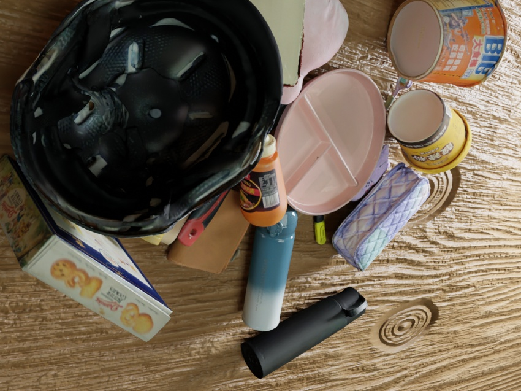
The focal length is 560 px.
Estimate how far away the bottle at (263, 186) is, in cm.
75.6
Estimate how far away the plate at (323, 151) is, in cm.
85.3
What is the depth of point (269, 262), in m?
0.86
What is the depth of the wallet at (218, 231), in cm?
81.7
